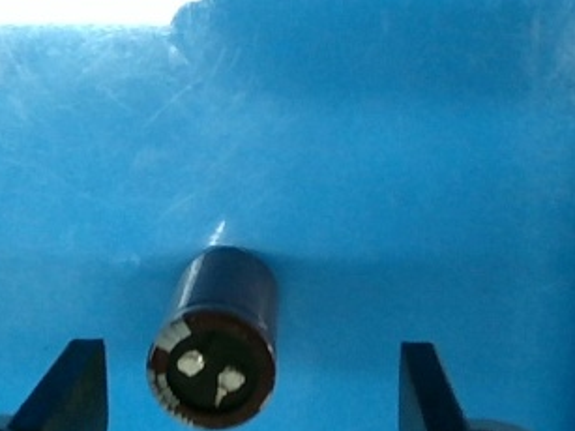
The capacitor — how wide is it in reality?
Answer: about 27 mm
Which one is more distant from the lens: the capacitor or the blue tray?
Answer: the blue tray
